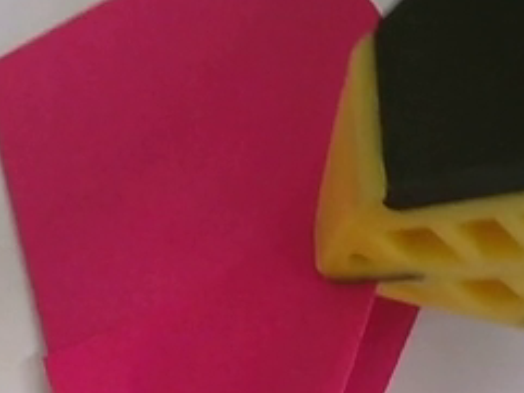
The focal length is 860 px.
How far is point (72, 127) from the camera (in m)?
0.228
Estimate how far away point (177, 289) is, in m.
0.194
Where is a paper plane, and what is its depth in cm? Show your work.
Position in the image: (190, 324)
Edges: (51, 387), (412, 308)
Apparent size = sqrt((412 - 51)^2 + (387 - 308)^2) = 370 px
Real size ≈ 8.5 cm
Depth = focal length * real size / apparent size = 860 * 8.5 / 370 = 19.8 cm
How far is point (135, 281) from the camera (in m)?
0.198
